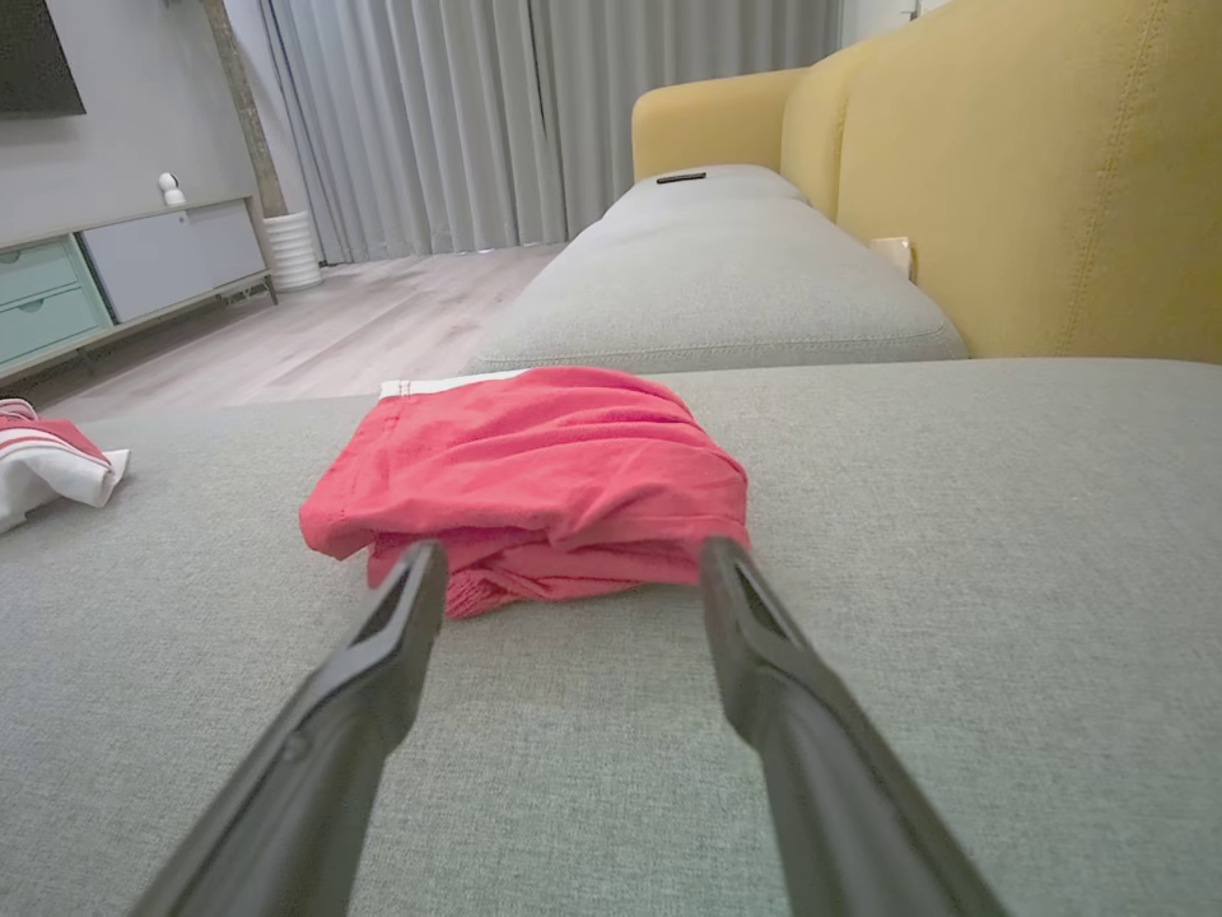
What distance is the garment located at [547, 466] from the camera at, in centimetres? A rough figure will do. 23 centimetres
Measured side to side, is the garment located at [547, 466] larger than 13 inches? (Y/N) N
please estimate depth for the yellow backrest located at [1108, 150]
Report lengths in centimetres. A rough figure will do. 48 centimetres
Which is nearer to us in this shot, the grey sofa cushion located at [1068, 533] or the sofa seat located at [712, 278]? the grey sofa cushion
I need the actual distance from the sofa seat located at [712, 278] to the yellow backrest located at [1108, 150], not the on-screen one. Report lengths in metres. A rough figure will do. 0.39 metres
